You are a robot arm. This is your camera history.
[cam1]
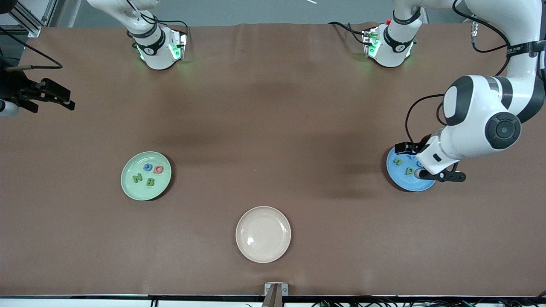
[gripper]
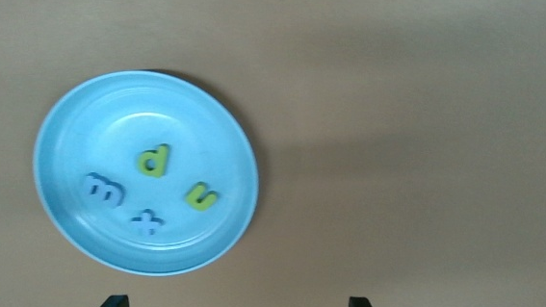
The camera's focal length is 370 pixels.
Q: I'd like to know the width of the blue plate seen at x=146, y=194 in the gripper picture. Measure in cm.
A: 19.8 cm
